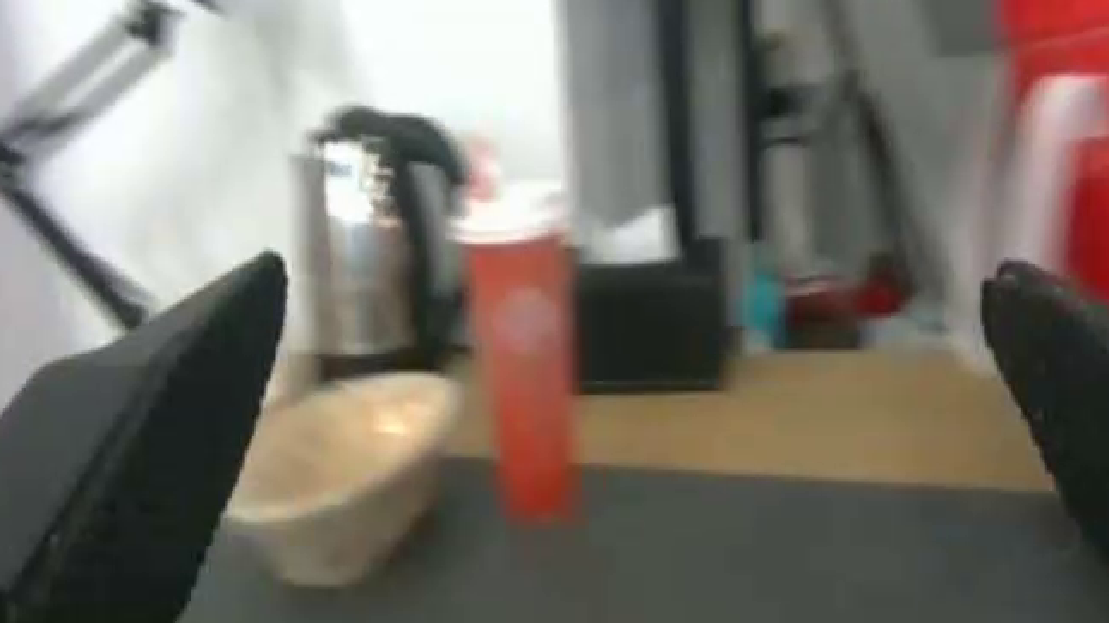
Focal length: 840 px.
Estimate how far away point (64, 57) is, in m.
1.17
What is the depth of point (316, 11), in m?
1.02
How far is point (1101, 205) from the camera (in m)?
0.39
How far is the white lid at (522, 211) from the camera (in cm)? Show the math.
True size ≈ 8.0 cm
Opposite edges: (456, 217), (566, 208)
Apparent size = √((566 - 456)² + (217 - 208)²) = 110 px
Distance from the camera = focal length · true size / apparent size = 840 · 8.0 / 110 = 61.1 cm
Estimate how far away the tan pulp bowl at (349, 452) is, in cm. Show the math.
True size ≈ 17.1 cm
Opposite edges: (302, 584), (377, 376)
Apparent size = √((377 - 302)² + (584 - 376)²) = 221 px
Distance from the camera = focal length · true size / apparent size = 840 · 17.1 / 221 = 65.0 cm
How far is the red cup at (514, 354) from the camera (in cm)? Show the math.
True size ≈ 7.2 cm
Opposite edges: (477, 360), (572, 346)
Apparent size = √((572 - 477)² + (360 - 346)²) = 96 px
Distance from the camera = focal length · true size / apparent size = 840 · 7.2 / 96 = 63.0 cm
